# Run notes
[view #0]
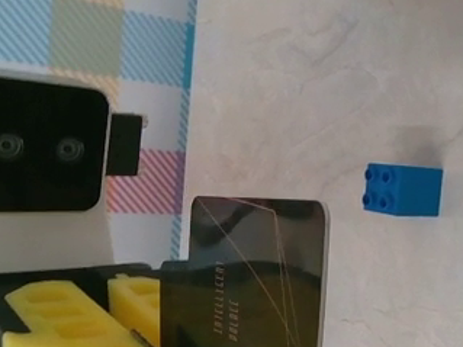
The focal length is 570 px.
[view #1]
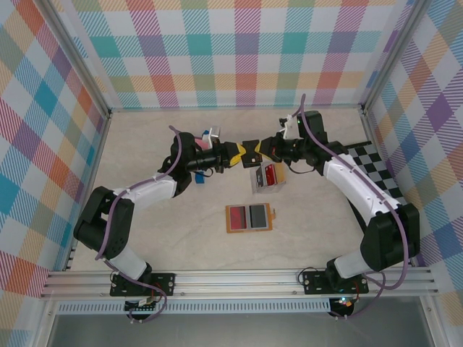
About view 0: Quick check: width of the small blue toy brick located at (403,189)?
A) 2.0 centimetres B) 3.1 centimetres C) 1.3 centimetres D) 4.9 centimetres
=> B
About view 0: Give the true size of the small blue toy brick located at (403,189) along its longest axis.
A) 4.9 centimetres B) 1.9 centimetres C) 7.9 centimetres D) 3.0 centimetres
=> A
